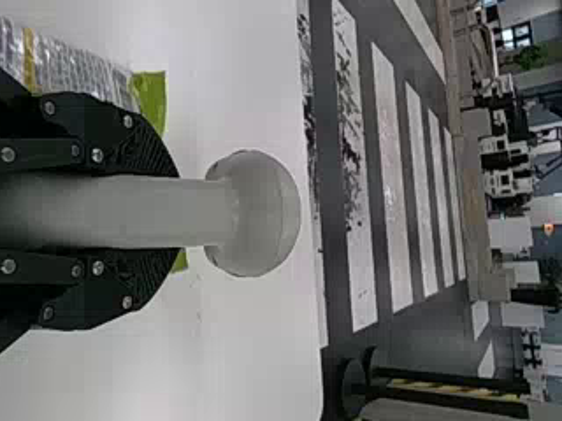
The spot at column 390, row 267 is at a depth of 3.0 meters.
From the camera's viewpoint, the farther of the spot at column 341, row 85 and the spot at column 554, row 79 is the spot at column 554, row 79.
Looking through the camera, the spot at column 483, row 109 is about 6.0 meters away.
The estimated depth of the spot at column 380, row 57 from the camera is 3.3 meters.
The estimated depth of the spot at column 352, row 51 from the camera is 2.8 meters.
